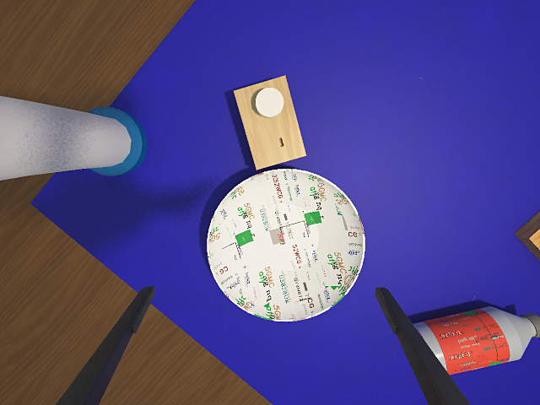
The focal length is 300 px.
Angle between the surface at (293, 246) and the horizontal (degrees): 0
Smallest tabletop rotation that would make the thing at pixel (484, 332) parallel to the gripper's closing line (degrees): 15
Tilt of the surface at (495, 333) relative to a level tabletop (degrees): 39
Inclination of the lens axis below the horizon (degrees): 81
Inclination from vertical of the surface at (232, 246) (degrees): 50
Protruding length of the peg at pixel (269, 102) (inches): 0.7
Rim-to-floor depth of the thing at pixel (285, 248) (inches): 1.9
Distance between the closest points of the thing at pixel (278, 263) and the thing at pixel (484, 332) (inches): 4.7
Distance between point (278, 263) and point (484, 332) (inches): 11.1
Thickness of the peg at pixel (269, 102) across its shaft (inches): 1.3
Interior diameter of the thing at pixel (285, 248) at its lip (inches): 7.7
